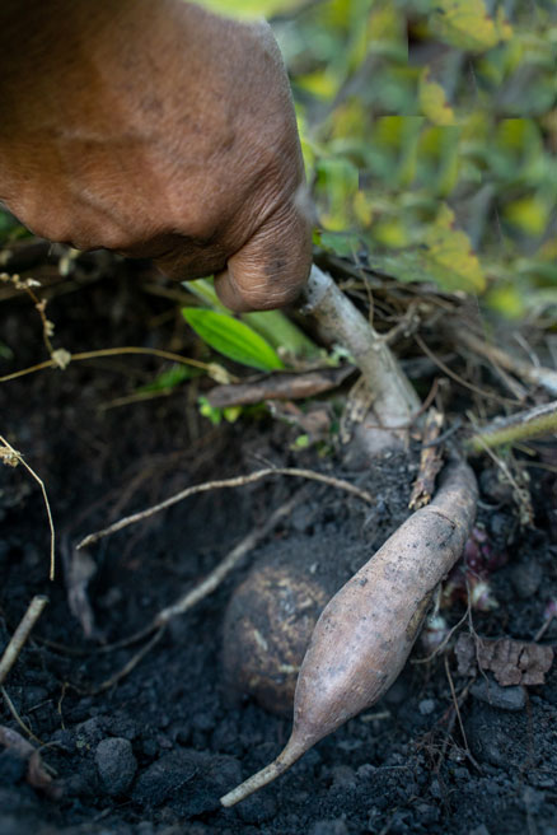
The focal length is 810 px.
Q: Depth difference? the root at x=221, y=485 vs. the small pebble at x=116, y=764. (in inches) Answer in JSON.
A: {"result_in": 3.8}
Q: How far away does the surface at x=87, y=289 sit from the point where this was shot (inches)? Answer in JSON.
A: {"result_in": 23.1}
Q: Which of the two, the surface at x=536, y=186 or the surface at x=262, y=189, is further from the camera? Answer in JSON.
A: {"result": "surface at x=536, y=186"}
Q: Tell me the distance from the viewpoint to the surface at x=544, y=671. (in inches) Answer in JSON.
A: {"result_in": 15.5}
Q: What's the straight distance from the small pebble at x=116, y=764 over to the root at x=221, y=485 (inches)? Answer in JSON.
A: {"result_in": 6.2}
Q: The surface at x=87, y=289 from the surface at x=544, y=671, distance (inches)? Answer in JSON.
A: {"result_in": 15.6}
